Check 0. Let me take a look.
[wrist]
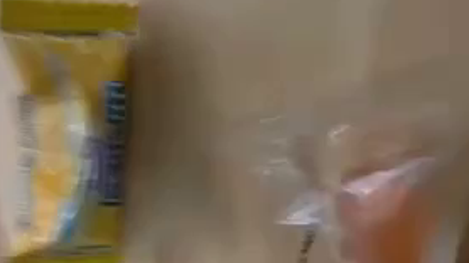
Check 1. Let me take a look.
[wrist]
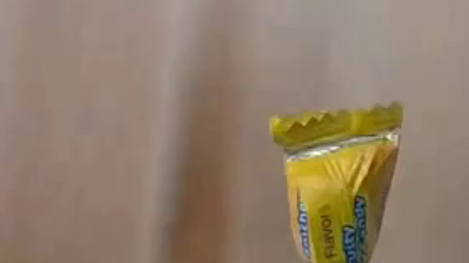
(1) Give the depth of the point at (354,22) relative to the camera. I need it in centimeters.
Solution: 13.4 centimeters
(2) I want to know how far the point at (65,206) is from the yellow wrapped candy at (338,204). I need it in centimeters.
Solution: 8.0 centimeters
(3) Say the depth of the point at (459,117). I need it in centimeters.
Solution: 13.4 centimeters
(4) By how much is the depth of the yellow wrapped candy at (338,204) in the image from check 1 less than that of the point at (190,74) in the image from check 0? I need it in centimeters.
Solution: 2.6 centimeters
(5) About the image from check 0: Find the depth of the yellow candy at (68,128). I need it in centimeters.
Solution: 10.4 centimeters
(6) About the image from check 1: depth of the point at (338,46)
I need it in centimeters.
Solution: 13.5 centimeters
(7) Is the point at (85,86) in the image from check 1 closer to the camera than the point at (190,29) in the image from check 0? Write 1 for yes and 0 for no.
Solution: 0
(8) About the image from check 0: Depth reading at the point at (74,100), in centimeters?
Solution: 10.2 centimeters
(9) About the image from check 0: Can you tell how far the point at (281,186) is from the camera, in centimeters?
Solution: 10.7 centimeters
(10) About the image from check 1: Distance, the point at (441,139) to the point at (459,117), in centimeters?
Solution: 0.7 centimeters
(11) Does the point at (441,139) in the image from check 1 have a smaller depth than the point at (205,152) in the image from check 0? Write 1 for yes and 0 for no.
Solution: 0
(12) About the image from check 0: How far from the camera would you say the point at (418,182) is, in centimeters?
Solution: 9.6 centimeters
